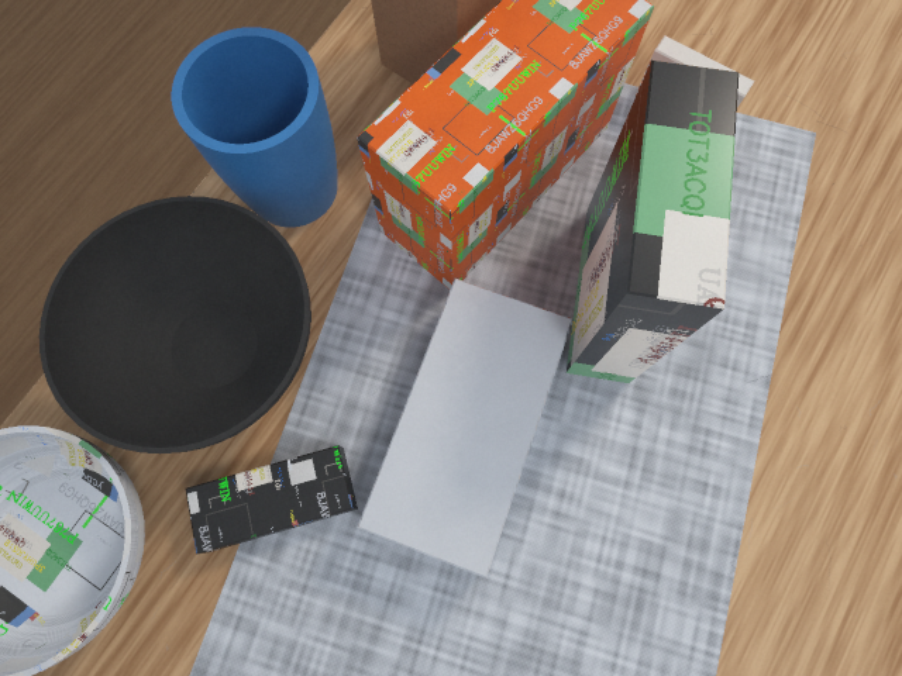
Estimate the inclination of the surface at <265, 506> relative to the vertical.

About 90 deg.

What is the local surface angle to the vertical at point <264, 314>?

About 51 deg.

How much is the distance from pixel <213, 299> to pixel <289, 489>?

About 11.0 cm.

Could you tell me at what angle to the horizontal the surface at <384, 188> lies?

About 90 deg.

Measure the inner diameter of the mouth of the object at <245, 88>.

About 5.5 cm.

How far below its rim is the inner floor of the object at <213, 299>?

About 4.9 cm.

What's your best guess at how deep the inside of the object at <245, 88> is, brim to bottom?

About 8.3 cm.

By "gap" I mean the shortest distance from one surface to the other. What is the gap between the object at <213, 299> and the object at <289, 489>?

About 2.2 cm.

